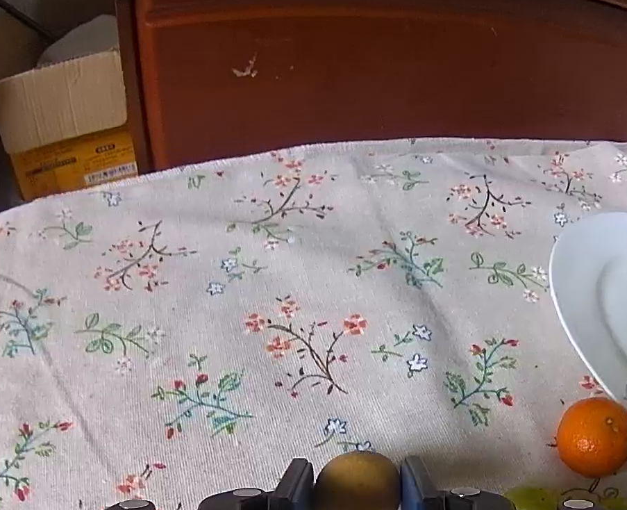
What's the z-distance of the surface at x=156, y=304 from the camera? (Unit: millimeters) 246
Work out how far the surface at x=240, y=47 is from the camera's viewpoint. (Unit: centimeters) 29.2
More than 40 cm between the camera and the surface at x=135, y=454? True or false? false
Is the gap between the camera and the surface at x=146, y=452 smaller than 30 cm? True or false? true
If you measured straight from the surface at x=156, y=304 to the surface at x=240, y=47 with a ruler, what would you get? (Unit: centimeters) 15.8
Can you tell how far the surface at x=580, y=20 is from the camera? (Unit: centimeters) 30.7
